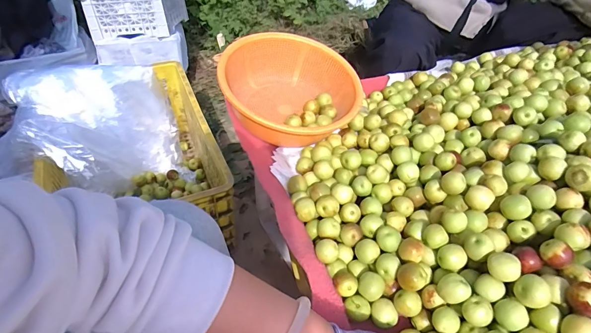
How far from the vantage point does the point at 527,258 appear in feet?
1.393

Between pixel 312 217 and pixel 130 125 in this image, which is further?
pixel 130 125

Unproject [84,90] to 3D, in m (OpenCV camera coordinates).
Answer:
(-0.550, -0.198, 0.912)

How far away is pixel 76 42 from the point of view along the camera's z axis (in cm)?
133.8

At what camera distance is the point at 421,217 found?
0.514m

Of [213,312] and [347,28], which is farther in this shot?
[347,28]

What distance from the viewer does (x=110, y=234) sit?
10.18 inches

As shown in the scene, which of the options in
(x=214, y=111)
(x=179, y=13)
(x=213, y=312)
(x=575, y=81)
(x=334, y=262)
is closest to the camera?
(x=213, y=312)

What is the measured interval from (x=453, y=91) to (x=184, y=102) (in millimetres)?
807

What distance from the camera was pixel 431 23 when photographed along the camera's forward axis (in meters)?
1.043

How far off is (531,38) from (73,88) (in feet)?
4.283

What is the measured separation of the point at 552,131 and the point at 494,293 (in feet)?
0.986

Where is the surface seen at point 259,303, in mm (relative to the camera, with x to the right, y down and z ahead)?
(-33, 126, 321)

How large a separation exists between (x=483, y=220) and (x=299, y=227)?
254 millimetres

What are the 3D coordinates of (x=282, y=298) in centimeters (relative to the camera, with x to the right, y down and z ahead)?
(-1.3, 12.9, 34.1)

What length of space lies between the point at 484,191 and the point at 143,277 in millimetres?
430

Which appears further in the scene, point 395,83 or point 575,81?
point 395,83

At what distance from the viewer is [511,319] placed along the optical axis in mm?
389

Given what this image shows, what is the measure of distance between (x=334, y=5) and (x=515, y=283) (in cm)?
194.3

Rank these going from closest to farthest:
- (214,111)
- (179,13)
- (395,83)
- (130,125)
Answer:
(395,83)
(130,125)
(214,111)
(179,13)

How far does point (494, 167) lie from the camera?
1.686 feet

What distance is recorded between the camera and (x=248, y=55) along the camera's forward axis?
710mm

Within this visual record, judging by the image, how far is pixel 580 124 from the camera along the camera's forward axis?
1.743 feet
